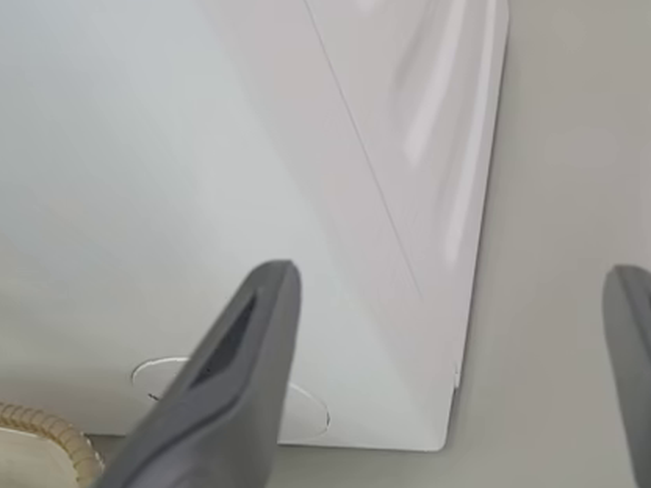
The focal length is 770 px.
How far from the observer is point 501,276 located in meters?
0.516

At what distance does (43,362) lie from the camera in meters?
0.433

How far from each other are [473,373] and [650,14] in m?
0.372

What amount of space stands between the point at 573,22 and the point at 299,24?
47.9 cm

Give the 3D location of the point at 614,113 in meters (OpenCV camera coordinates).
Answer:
(0.225, -0.100, 0.576)

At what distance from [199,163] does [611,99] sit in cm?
42.7

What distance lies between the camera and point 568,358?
463 mm

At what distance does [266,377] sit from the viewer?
0.089 metres

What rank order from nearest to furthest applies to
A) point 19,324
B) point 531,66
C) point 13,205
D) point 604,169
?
point 13,205 < point 19,324 < point 604,169 < point 531,66

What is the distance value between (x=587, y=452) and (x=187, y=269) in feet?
0.811

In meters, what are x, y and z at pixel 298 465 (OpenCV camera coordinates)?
(-0.014, 0.131, 0.483)

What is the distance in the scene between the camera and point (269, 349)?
91 millimetres

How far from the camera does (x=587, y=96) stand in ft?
1.956

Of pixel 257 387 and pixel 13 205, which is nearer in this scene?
pixel 257 387

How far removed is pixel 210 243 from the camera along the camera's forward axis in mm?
304

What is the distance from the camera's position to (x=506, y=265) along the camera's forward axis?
52.1 cm

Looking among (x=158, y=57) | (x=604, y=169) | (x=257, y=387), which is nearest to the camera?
(x=257, y=387)

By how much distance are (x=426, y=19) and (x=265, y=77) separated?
0.643ft

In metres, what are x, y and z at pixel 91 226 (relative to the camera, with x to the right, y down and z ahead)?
(-0.089, -0.008, 0.314)

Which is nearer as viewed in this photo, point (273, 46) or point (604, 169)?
point (273, 46)

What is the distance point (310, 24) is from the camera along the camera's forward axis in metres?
0.263

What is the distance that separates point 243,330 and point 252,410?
0.037 feet

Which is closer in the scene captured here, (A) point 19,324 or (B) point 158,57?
(B) point 158,57
